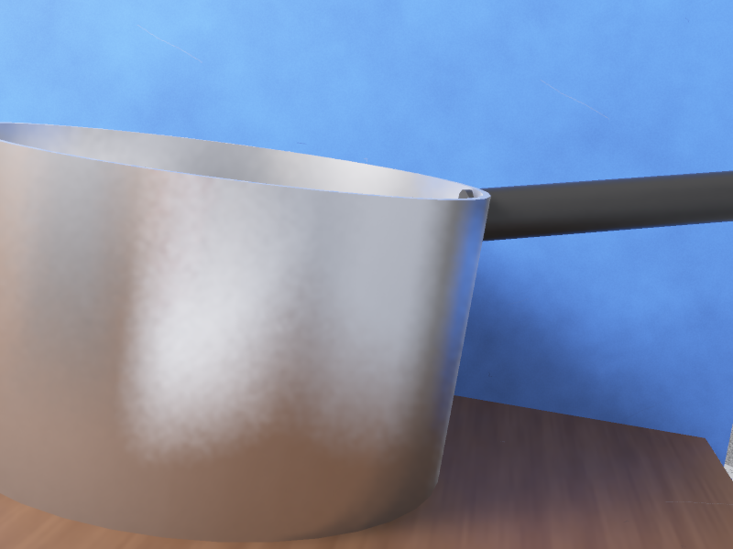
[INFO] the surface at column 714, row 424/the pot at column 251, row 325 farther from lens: The surface at column 714, row 424
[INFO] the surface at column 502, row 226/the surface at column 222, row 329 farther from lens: The surface at column 502, row 226
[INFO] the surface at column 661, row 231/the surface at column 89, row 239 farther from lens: The surface at column 661, row 231
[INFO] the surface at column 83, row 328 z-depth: 12.5 inches
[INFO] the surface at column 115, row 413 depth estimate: 12.6 inches
